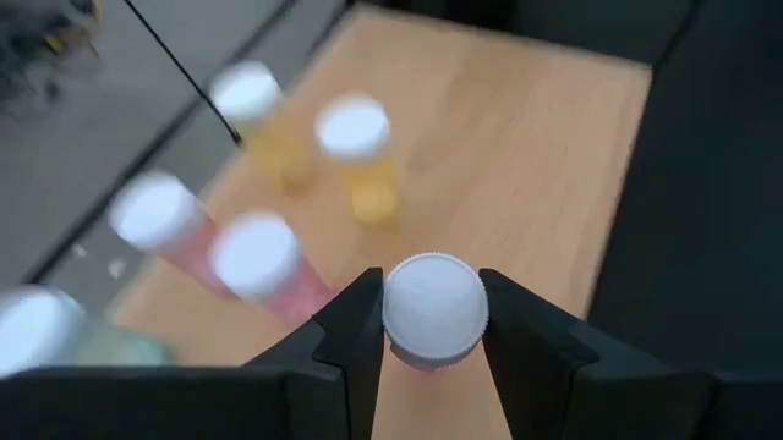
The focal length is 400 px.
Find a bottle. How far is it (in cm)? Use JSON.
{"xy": [246, 89], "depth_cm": 16.2}
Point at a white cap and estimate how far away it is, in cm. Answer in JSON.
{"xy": [351, 126], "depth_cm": 14.4}
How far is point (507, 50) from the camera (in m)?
0.247
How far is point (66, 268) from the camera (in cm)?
119.3
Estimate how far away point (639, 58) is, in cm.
29.4
